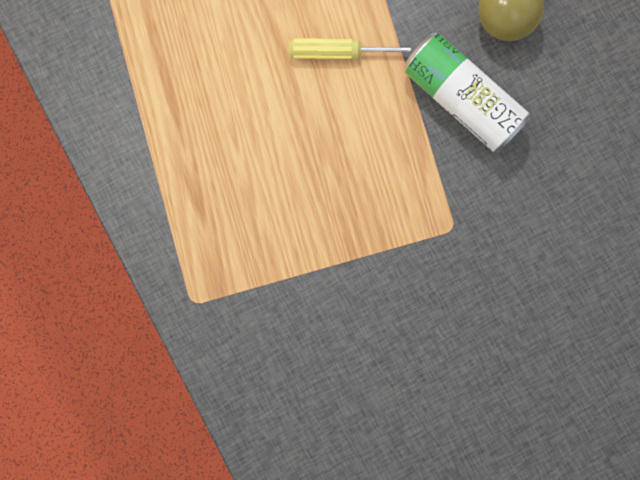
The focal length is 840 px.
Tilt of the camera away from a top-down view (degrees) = 7°
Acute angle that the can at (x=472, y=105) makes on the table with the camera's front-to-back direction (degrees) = 47°
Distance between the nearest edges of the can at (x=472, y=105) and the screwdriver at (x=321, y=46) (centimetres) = 0.8 centimetres
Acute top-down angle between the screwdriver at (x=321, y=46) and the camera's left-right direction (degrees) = 1°
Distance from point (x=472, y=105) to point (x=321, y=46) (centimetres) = 17.2 centimetres
